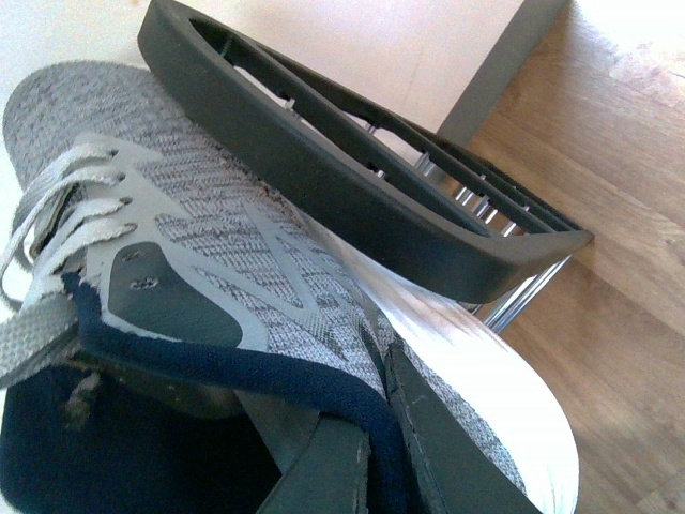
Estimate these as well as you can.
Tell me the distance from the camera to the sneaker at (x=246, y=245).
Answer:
~10.6 cm
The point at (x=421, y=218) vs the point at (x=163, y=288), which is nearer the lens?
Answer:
the point at (x=163, y=288)
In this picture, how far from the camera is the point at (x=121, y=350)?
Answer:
~7.5 cm
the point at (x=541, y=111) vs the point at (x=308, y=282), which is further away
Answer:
the point at (x=541, y=111)
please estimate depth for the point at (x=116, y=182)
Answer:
~12.1 cm
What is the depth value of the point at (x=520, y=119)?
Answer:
~63.6 cm
